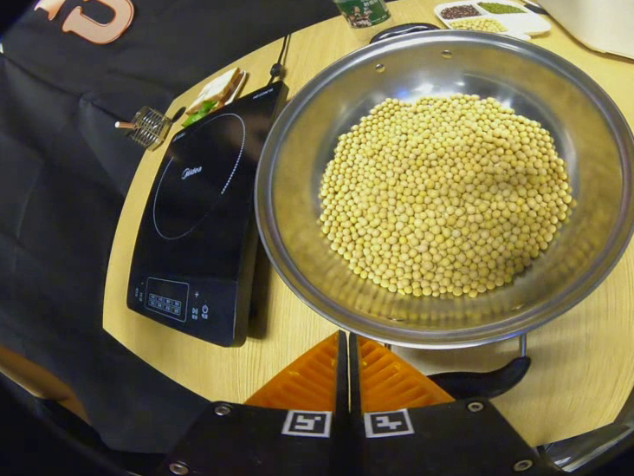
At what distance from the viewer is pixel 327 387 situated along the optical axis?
0.301 feet

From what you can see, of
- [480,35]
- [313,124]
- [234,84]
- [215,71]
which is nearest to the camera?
[480,35]

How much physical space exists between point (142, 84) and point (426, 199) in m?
0.834

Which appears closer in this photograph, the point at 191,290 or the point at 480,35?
the point at 480,35

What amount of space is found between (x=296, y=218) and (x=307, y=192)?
0.033 m

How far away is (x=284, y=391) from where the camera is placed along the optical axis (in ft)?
0.292

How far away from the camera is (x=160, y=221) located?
0.314 metres

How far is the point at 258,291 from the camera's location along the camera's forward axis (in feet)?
0.863

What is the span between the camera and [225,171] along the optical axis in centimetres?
27.5

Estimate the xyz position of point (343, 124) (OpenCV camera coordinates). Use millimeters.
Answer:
(23, -118, 234)

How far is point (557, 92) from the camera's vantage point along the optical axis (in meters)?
0.110

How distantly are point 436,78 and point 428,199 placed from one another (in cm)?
13.0

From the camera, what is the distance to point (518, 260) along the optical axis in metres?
0.139

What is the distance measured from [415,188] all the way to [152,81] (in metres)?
0.804

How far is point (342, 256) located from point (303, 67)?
37.3 centimetres

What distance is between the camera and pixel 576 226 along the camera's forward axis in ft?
0.372

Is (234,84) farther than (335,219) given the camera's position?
Yes

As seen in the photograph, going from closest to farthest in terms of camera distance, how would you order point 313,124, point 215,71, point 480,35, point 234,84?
point 480,35
point 313,124
point 234,84
point 215,71

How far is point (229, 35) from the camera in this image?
18.74 inches

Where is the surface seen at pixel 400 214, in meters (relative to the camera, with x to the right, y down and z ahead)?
(0.060, -0.019, 0.192)

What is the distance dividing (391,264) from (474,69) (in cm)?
19.4

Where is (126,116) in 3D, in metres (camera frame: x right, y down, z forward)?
(-0.644, -0.424, 0.662)
